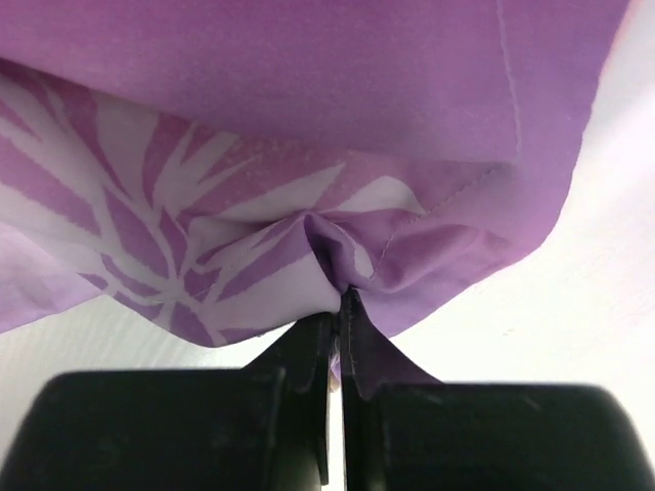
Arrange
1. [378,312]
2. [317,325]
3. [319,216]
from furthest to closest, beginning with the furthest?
[378,312] > [319,216] > [317,325]

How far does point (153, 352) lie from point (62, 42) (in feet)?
0.358

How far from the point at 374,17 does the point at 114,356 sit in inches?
5.82

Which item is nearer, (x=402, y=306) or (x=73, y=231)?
(x=73, y=231)

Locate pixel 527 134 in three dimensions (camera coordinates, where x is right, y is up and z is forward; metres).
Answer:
(0.058, 0.033, 0.118)

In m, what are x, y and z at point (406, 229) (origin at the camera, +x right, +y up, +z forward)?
(0.024, 0.005, 0.132)

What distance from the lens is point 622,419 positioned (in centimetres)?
3.2

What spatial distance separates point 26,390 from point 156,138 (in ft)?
0.405

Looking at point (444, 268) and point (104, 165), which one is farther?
point (444, 268)

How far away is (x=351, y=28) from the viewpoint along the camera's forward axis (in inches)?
3.86

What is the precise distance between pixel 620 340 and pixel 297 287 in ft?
0.489

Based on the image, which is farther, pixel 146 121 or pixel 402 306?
pixel 402 306

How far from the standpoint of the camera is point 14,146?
107mm

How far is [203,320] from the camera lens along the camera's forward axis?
13.6cm

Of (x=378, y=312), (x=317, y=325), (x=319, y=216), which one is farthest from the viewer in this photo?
(x=378, y=312)

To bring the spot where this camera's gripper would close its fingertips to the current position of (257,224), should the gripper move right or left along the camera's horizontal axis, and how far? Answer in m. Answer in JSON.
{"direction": "left", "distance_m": 0.025}

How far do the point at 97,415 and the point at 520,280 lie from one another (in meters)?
0.146

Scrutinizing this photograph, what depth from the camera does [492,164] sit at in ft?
0.404

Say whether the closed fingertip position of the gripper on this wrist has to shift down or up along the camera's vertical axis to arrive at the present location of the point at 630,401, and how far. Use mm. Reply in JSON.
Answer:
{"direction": "down", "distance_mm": 59}

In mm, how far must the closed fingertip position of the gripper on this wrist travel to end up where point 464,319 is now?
52

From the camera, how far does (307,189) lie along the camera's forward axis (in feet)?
0.401

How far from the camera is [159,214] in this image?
12.6cm

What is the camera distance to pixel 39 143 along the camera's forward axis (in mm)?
109

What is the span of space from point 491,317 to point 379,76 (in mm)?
103

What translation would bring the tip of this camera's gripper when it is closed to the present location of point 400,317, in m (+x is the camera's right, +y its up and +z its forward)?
(0.025, -0.008, 0.001)

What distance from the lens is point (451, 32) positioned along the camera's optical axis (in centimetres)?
10.1

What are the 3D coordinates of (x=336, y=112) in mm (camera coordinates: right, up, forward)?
(1, 37, 110)
